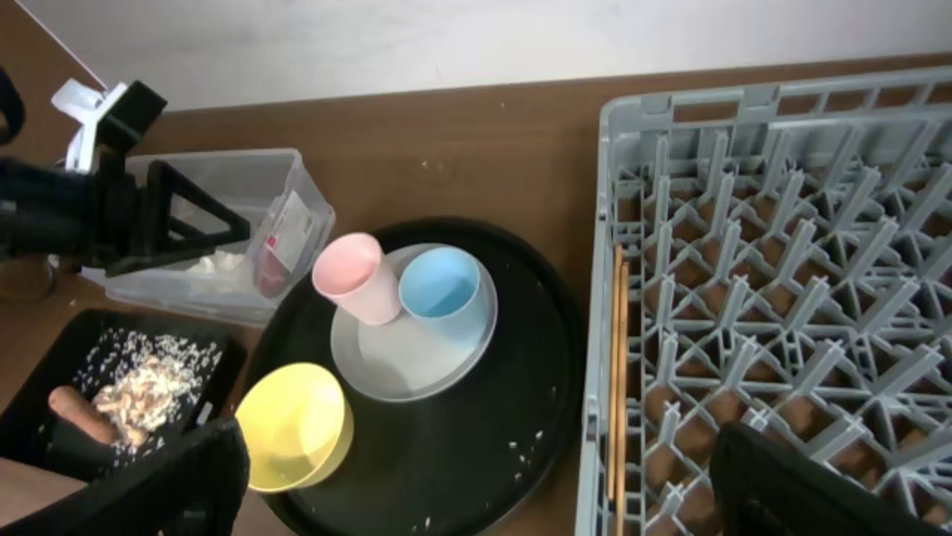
Forward gap along the gripper's pointing direction between gripper tips and the blue cup at (441,280)?
=> 0.36 m
Looking at the image, how far left or right of the fingertips is the pink cup at (354,280)?
=> 0.13 m left
Need the left-right offset of the blue cup at (441,280) wrt the fingertips.
=> 0.03 m left
Please estimate how far the pink cup at (354,280) lies ahead of the gripper tips along its pointing axis.
=> 0.38 m
